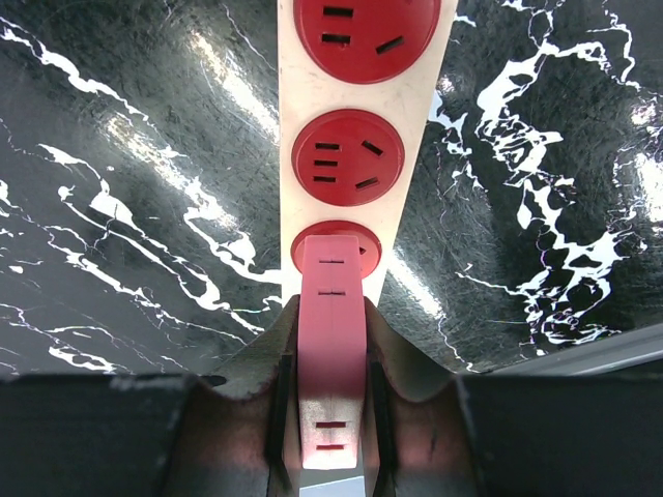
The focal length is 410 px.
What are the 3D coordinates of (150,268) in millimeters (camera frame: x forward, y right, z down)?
(216, -99, 8)

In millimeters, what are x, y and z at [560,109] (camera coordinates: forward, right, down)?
(153, 86, -55)

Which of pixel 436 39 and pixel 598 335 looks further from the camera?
pixel 598 335

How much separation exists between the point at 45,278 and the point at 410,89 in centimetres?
21.7

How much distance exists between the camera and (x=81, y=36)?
133 millimetres

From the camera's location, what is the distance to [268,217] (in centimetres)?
19.1

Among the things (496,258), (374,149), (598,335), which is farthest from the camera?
(598,335)

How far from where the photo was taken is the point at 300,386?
0.10m

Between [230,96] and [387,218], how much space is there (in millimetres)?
74

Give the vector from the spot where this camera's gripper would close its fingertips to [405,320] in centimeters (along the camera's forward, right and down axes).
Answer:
(10.4, 4.5, 2.3)

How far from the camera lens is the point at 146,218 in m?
0.19

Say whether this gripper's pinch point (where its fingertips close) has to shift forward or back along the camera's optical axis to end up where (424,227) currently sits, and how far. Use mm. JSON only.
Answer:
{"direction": "forward", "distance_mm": 47}

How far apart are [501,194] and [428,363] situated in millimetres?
122

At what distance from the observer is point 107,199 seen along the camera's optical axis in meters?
0.18

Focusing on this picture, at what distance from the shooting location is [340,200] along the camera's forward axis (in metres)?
0.14

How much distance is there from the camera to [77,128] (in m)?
0.16

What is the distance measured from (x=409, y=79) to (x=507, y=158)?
75 mm

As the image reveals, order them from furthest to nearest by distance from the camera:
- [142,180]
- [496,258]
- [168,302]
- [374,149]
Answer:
[168,302]
[496,258]
[142,180]
[374,149]

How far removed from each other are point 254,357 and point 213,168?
106 millimetres

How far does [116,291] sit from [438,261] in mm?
181

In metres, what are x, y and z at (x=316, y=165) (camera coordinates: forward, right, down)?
(0.133, -0.006, -0.029)

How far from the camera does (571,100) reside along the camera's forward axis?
15.0cm

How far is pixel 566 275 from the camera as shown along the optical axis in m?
0.22

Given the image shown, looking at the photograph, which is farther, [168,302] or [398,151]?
[168,302]

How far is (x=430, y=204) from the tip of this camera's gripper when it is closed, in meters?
0.07

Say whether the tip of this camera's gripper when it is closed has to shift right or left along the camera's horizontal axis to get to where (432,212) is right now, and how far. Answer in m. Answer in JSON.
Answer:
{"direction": "right", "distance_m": 0.047}

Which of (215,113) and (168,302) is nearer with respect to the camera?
(215,113)
